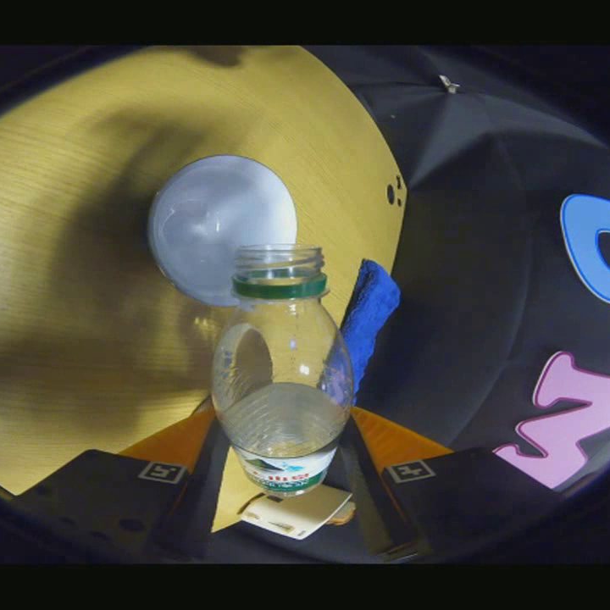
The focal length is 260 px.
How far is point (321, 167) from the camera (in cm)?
23.6
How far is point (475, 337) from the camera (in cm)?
35.6
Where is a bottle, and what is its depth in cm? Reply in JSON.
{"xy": [284, 374], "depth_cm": 9.7}
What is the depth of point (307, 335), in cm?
9.7
